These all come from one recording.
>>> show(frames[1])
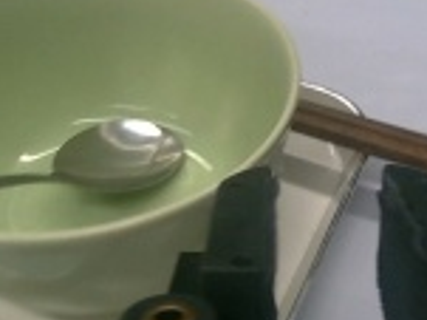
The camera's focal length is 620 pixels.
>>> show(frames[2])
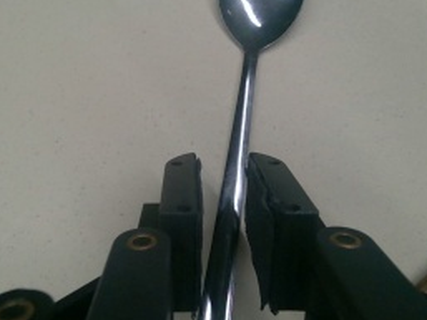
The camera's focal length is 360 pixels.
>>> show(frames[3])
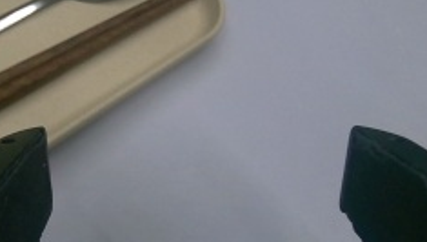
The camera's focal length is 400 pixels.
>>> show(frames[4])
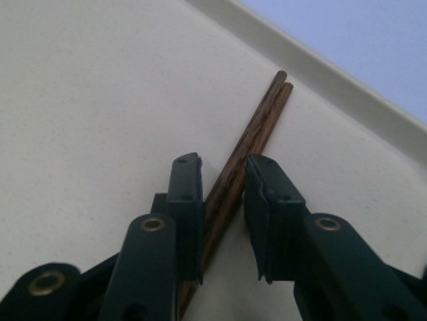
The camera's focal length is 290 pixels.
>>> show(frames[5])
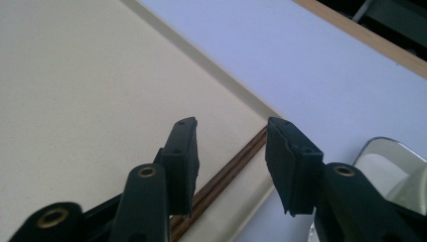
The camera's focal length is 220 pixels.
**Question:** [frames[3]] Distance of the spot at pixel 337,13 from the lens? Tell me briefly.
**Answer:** 27.8 cm, roughly.

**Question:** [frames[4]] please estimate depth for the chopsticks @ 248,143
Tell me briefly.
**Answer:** The chopsticks @ 248,143 sits about 12.1 cm away.

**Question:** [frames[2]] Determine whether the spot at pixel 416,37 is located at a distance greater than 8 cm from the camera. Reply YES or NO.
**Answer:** YES

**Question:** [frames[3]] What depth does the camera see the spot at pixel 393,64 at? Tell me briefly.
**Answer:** Approximately 27.6 cm.

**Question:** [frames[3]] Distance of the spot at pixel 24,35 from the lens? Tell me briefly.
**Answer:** About 16.3 cm from the camera.

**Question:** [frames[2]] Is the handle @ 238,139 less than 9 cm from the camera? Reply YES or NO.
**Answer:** NO

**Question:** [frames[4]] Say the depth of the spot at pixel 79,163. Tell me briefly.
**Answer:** 11.6 cm, roughly.

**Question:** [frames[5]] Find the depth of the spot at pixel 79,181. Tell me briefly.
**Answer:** It's about 14.6 cm away.

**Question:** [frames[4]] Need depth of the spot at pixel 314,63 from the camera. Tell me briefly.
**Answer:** Around 12.8 cm.

